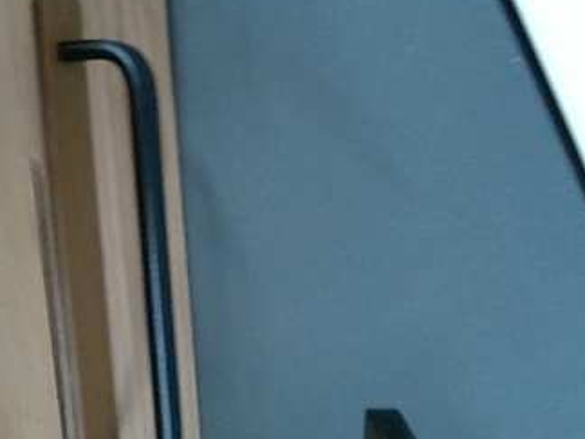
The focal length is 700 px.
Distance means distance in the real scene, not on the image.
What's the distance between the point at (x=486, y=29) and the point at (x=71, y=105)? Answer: approx. 199 mm
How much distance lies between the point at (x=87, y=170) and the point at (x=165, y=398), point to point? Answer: approx. 90 mm
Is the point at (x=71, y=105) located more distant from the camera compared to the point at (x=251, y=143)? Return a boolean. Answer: false
